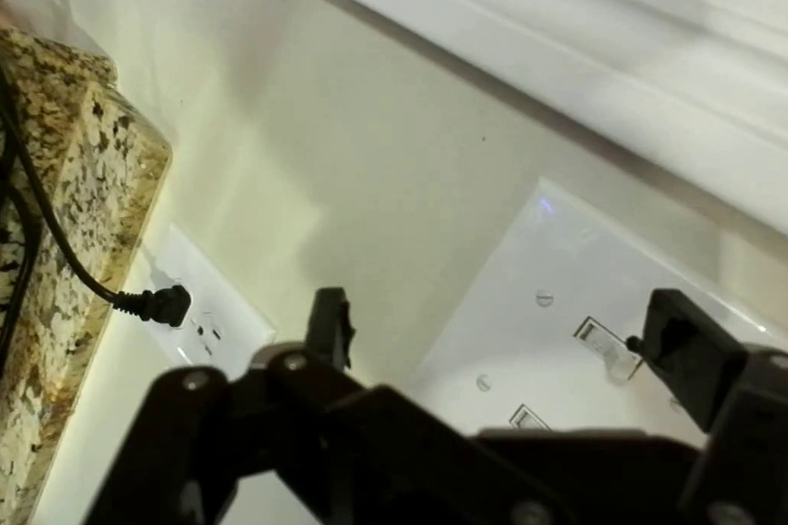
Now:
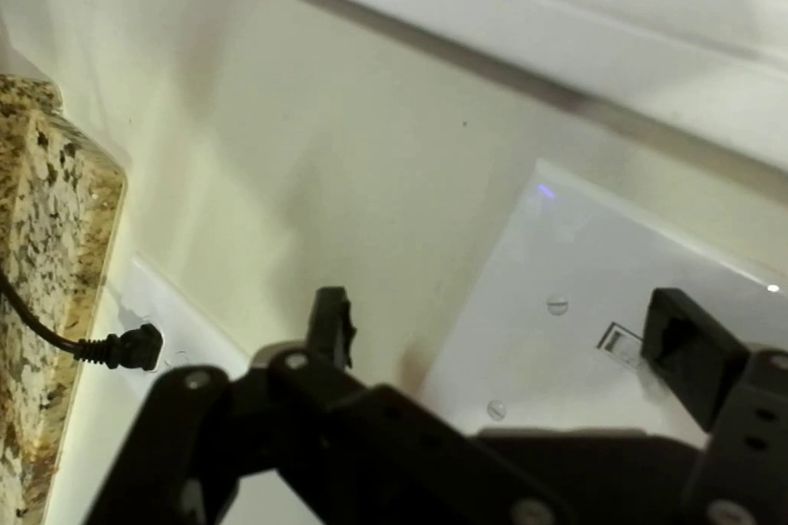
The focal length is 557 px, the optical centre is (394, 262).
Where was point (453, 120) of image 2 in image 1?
[474, 135]
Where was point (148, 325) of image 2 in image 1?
[179, 286]
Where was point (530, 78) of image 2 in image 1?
[543, 108]
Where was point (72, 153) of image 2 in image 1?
[126, 125]
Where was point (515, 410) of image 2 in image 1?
[502, 385]
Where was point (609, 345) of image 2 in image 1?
[583, 335]
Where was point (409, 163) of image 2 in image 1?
[432, 168]
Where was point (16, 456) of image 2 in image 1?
[37, 395]
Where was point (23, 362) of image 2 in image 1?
[55, 309]
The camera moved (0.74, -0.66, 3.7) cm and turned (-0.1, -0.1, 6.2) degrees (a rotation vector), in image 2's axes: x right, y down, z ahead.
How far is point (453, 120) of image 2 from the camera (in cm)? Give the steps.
Same point in image 1: (474, 135)
Lens distortion: small
With the camera's turn undone = (474, 135) rotated by (0.1, 0.1, -6.2) degrees = (461, 126)
Parallax in x = 461 - 453 = 8 px, too small to triangulate
Depth by eye: about 21.2 cm
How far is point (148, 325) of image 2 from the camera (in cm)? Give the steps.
Same point in image 1: (179, 286)
Lens distortion: small
With the camera's turn undone = (179, 286) rotated by (0.1, 0.1, -6.2) degrees = (184, 308)
Parallax in x = 184 - 148 = 36 px
Pixels from centre = 184 - 394 = -210 px
Depth = (focal length * move right - pixels from centre * move ahead) / parallax = (557 * 0.74 - (-210) * 3.7) / 36 = (412.18 - (-777)) / 36 = 1189.18 / 36 = 33.0 cm
